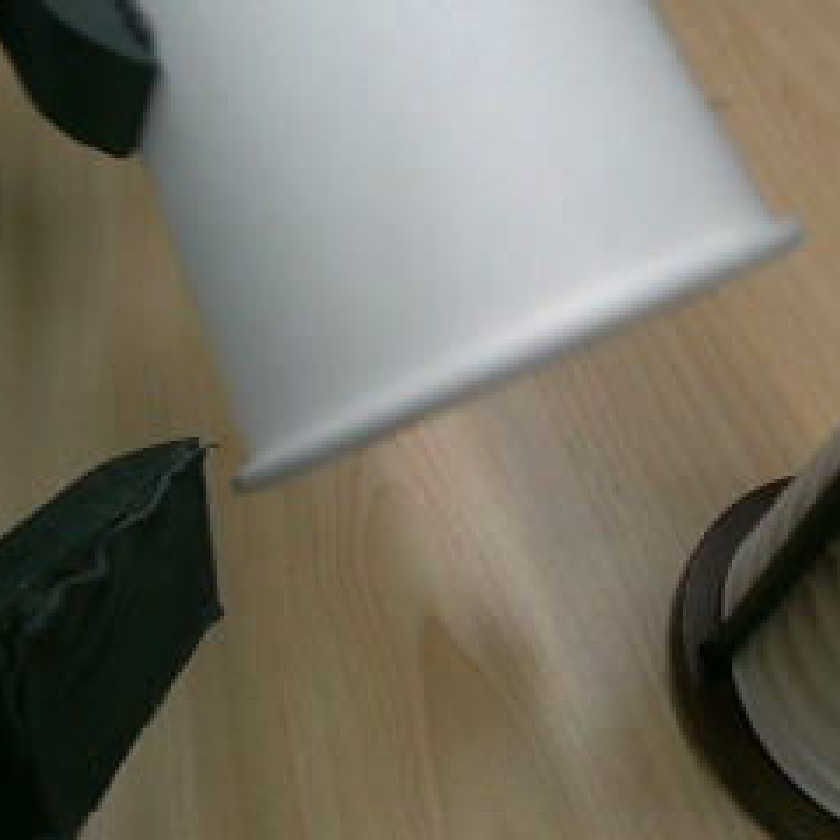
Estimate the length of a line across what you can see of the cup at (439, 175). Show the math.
Real span ≈ 6.4 cm
Endpoints: (181, 249), (700, 102)
Span in the image = √((700 - 181)² + (249 - 102)²) = 539 px
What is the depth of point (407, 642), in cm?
19.7
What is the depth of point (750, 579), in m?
0.176
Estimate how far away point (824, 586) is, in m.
0.139
